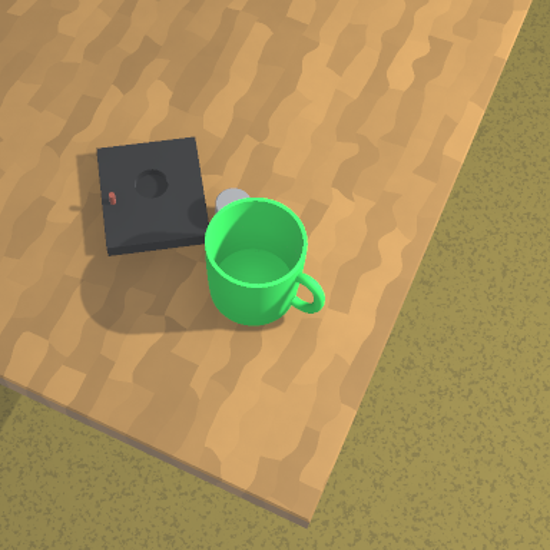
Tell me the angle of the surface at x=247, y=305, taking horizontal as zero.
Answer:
88 degrees
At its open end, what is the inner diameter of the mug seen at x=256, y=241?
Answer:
84 millimeters
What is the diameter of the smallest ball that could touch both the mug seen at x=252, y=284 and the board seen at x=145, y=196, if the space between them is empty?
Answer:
19 millimeters
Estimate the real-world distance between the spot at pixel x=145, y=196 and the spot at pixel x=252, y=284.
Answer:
191 millimeters
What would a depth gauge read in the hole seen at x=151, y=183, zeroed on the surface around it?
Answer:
9 millimeters
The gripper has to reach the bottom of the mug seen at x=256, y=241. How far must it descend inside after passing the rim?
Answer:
87 millimeters
